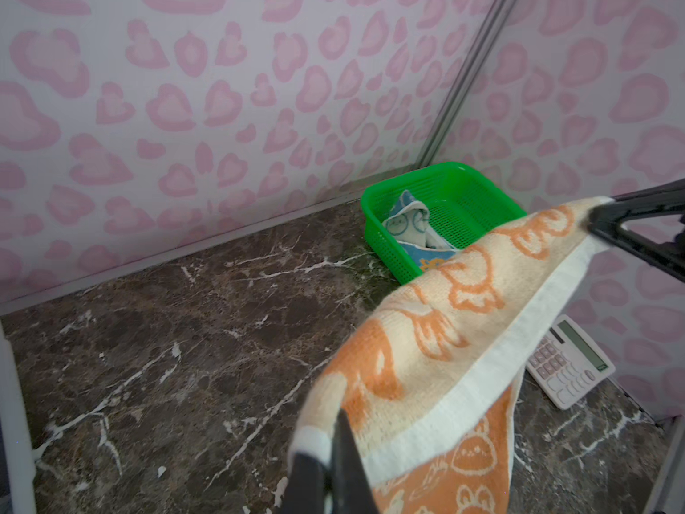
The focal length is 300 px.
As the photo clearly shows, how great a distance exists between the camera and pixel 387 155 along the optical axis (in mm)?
762

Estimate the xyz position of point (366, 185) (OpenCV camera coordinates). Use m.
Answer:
(0.061, -0.177, 0.801)

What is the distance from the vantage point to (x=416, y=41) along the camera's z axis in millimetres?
563

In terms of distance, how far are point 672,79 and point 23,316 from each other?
1.034 metres

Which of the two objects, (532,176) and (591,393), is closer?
(591,393)

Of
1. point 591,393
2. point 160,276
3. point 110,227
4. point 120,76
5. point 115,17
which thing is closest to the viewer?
point 115,17

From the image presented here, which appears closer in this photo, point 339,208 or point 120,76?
point 120,76

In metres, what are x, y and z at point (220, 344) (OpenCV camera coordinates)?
(-0.193, 0.128, 0.459)

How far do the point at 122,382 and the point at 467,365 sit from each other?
1.505ft

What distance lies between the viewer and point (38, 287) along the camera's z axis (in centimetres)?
44.0

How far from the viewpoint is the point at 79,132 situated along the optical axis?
0.344 m

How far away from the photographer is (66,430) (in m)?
0.351

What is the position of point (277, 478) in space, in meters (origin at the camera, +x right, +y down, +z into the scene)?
(-0.085, 0.266, 0.383)

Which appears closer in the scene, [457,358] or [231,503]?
[457,358]

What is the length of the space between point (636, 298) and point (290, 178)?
2.344 ft

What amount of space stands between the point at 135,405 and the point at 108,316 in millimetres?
138

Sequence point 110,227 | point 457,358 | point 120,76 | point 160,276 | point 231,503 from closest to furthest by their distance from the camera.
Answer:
point 457,358
point 120,76
point 231,503
point 110,227
point 160,276

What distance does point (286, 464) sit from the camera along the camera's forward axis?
394 mm

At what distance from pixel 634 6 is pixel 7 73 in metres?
0.847

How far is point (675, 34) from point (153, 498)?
932mm

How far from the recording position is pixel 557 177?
65.2 cm

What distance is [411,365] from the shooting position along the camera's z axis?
4.70 inches

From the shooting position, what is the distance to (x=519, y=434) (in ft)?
1.659
